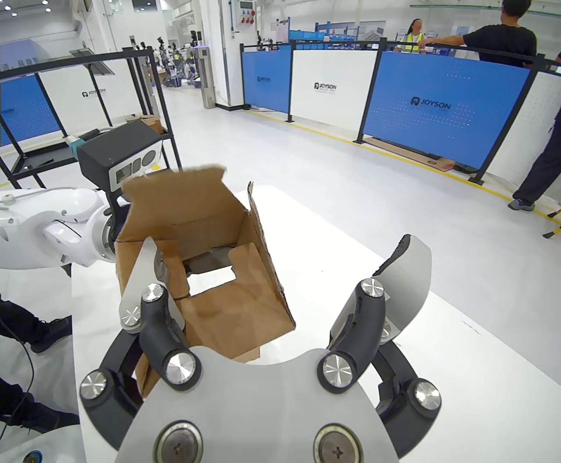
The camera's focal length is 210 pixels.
Say the depth of the spot at (433, 434). -> Approximately 0.24 m.
If I'm looking through this camera, how far away is the spot at (467, 168)? -> About 2.08 m.
Is the spot at (342, 204) at a shallower depth than the spot at (89, 268)? -> no
I'd like the distance from the camera to the spot at (282, 176). -> Roughly 2.14 m.
Depth estimate for the spot at (383, 139), please. -> The depth is 2.59 m.
